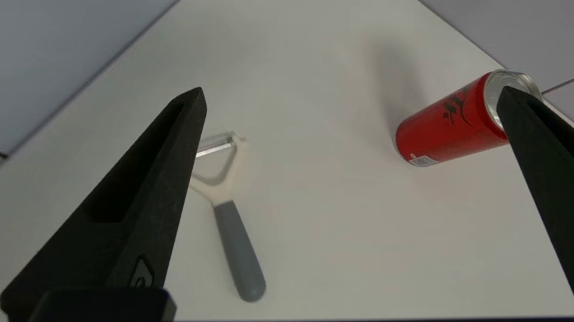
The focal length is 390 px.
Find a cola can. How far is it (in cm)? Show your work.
Location: (460, 120)
Opposite edges: (452, 93), (485, 150)
Span in pixels = sqrt((485 - 452)^2 + (150 - 93)^2) = 66 px
Physical span: about 5.3 cm
Depth = focal length * physical span / span in pixels = 390 * 5.3 / 66 = 31.3 cm
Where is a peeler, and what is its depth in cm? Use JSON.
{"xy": [226, 207], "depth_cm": 33.7}
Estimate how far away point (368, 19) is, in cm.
46.2
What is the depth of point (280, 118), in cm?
39.2
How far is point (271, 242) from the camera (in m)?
0.354
